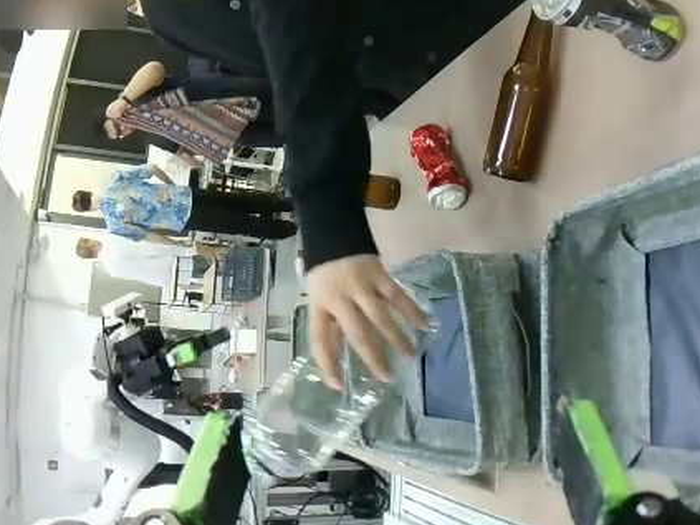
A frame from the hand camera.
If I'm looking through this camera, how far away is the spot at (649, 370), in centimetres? 43.5
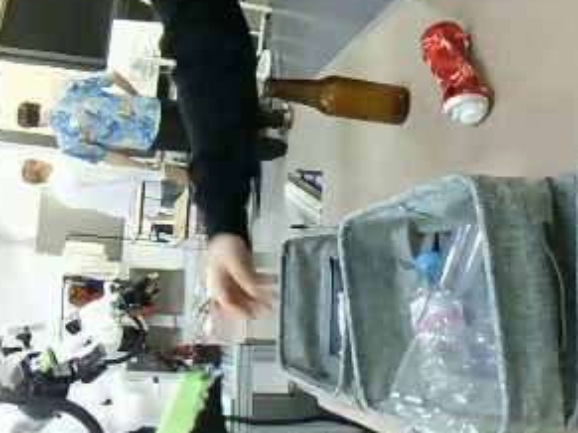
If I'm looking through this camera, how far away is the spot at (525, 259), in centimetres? 53.4
